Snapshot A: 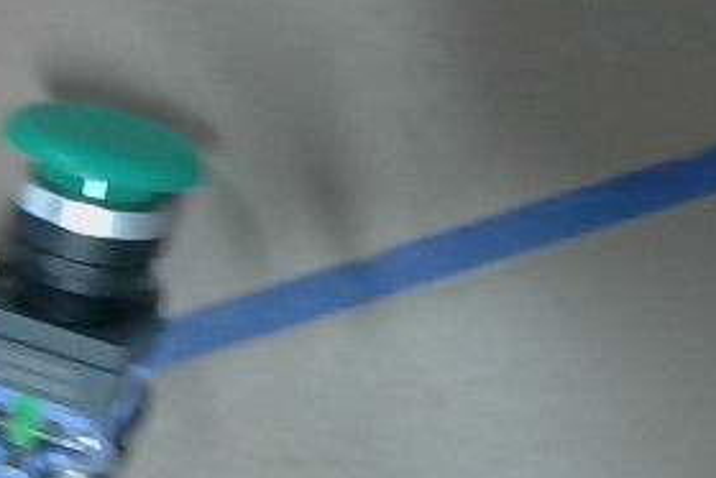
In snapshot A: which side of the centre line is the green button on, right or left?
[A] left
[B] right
[A]
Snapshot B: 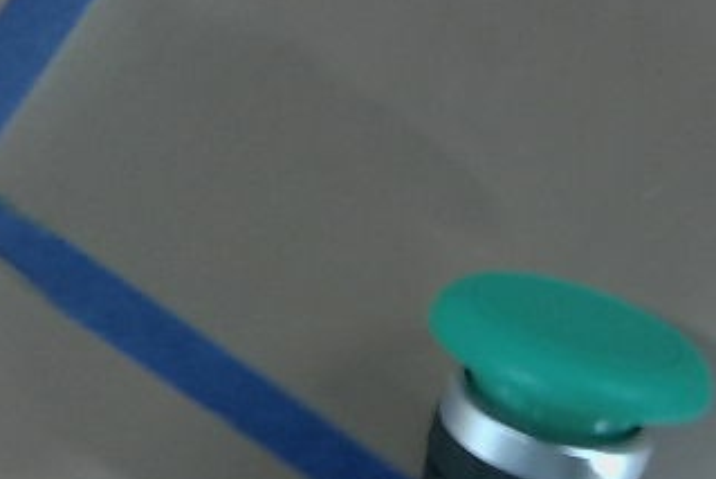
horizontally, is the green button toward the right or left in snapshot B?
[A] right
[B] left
[A]
